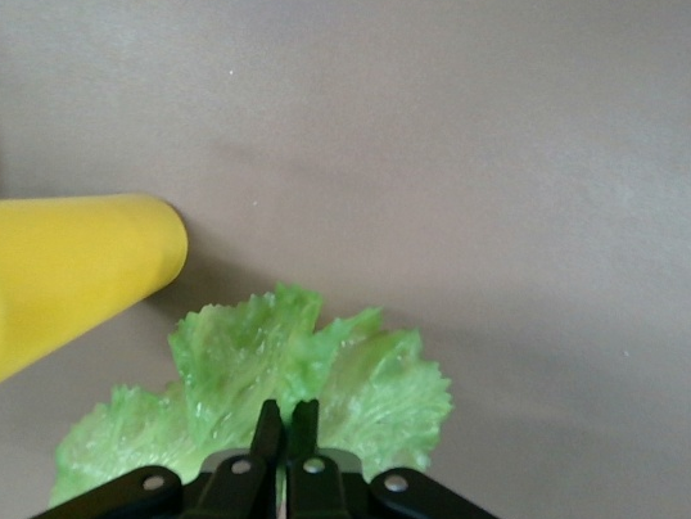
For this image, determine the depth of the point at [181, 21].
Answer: 217 millimetres.
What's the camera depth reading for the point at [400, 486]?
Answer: 110 millimetres, roughly.
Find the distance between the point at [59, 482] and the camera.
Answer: About 167 millimetres from the camera.
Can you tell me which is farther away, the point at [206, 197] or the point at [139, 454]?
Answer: It would be the point at [206, 197].
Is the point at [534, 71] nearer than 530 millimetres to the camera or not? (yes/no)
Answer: yes
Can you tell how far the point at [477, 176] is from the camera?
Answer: Approximately 230 millimetres.
